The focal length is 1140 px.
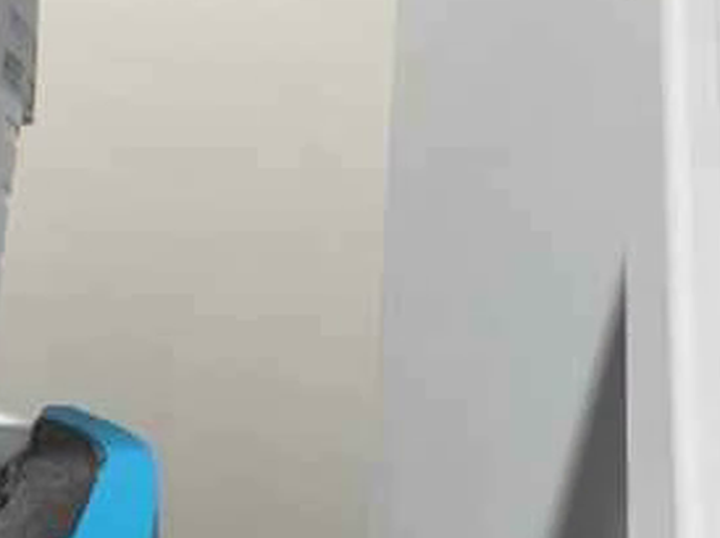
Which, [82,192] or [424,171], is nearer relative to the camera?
[424,171]

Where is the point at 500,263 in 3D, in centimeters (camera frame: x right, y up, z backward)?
(5.1, 0.2, -42.4)

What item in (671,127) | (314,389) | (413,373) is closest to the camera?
(671,127)

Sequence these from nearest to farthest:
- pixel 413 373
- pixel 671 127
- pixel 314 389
pixel 671 127 → pixel 413 373 → pixel 314 389

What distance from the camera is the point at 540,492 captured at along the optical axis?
381 millimetres

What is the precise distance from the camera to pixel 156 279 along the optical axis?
37.47 inches

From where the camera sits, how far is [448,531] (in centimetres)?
45.9

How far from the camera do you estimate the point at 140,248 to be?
3.126 feet

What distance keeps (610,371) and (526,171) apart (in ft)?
0.304

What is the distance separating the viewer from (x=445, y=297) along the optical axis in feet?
1.558

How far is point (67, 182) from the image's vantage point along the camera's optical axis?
3.132ft

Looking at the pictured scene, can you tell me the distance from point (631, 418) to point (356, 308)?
0.702 m

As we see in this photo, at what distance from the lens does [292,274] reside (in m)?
0.951

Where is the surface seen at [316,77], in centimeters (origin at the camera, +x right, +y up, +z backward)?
(-3.6, 15.8, -95.3)

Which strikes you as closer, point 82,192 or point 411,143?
point 411,143

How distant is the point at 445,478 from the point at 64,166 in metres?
0.591

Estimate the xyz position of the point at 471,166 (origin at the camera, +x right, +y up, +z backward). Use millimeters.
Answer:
(43, 40, -459)

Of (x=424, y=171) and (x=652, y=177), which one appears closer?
(x=652, y=177)

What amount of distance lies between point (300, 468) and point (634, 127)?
0.721 m

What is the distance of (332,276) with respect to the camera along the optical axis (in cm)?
95.1

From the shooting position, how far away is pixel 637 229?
0.251m

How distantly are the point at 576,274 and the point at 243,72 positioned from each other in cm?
63.4

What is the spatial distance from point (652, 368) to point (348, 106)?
73.5 cm
